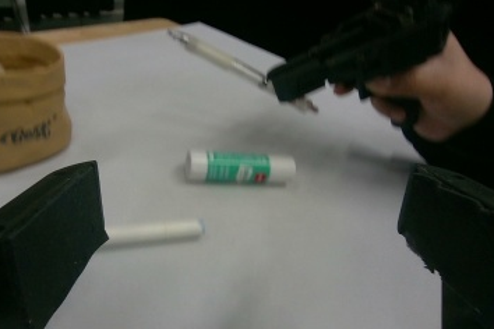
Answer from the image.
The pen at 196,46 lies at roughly 23 cm from the camera.
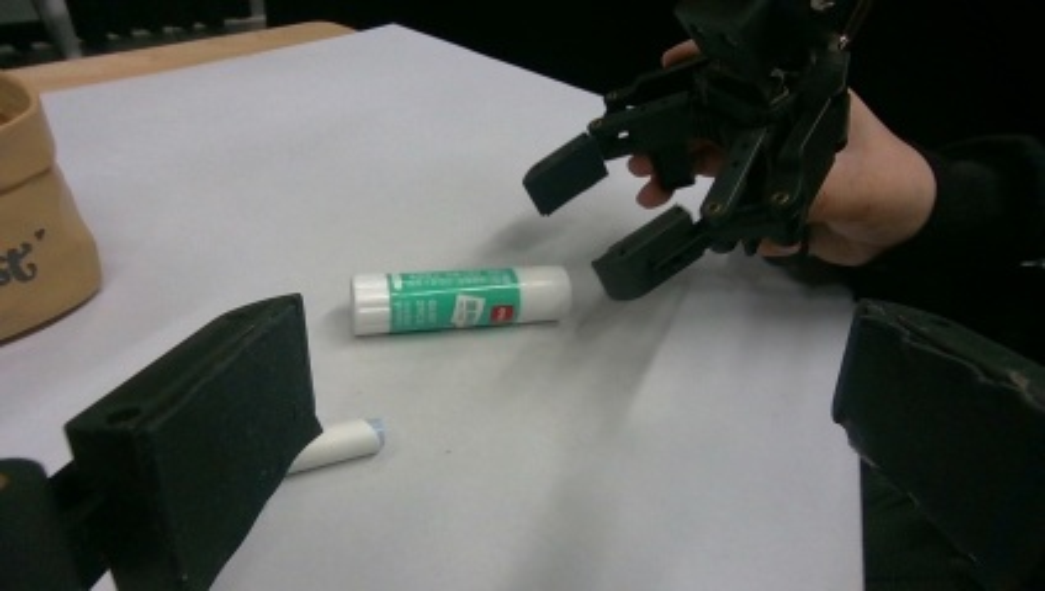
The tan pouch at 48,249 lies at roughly 19 cm from the camera.
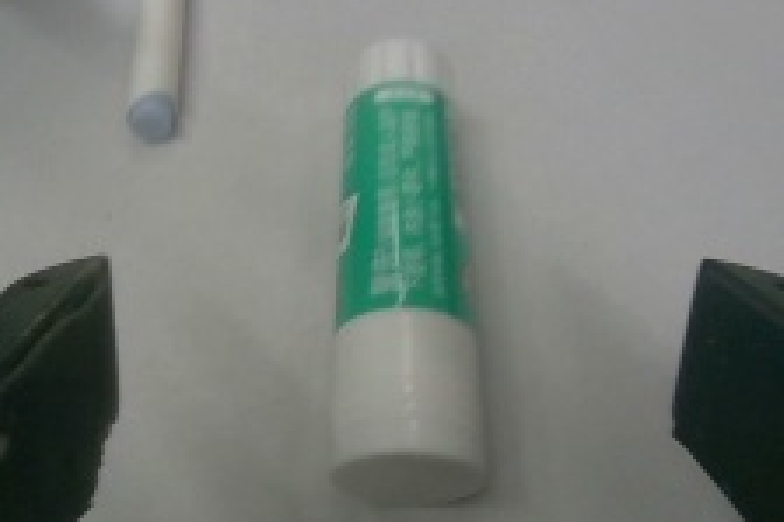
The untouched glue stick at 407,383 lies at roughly 12 cm from the camera.
